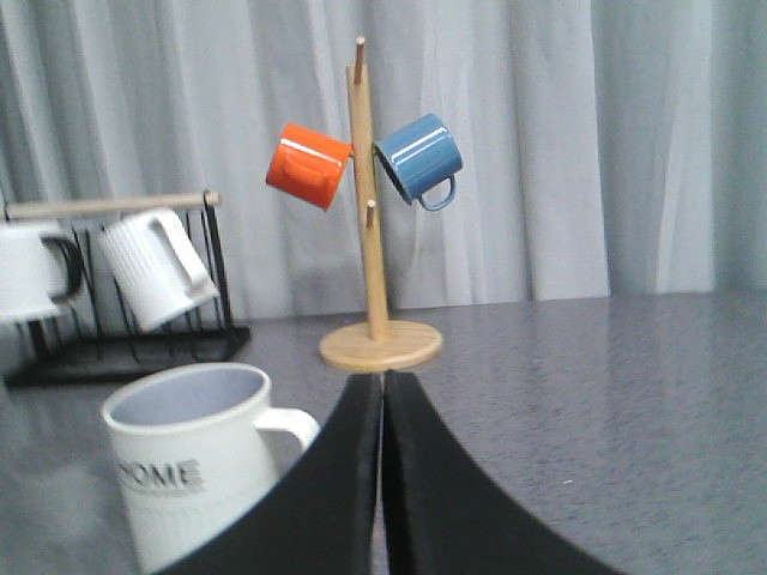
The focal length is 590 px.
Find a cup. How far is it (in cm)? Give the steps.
Pixel: (420, 156)
Edges: (393, 183), (457, 149)
Span in the image = √((457 - 393)² + (183 - 149)²) = 72 px
Real span ≈ 7.2 cm
Depth = focal length × real span / span in the image = 590 × 7.2 / 72 = 59.0 cm
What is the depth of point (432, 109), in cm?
74.5
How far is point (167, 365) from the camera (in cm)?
62.3
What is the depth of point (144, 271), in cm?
56.9
